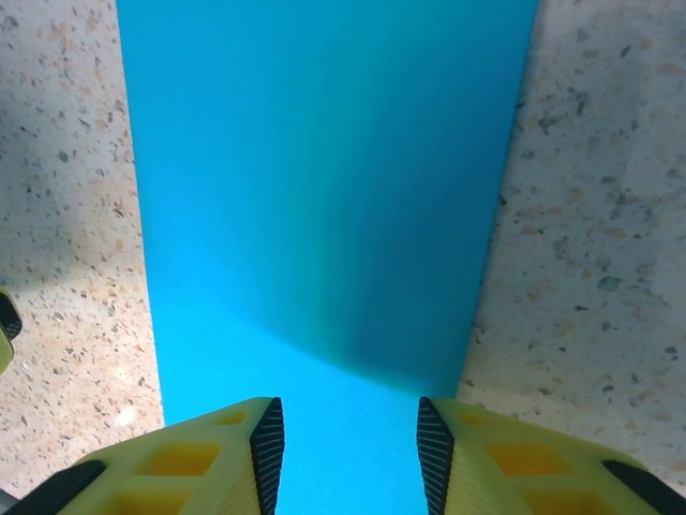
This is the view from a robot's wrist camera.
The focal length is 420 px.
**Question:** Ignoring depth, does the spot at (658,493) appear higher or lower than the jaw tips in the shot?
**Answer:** The spot at (658,493) is lower in the shot.

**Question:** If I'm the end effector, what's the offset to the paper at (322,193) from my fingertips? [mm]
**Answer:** For the tool tip to get to the paper at (322,193), move it 7 millimetres left, 44 millimetres up and 25 millimetres forward.

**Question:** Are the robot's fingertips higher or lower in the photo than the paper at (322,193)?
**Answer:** The robot's fingertips are lower in the photo.

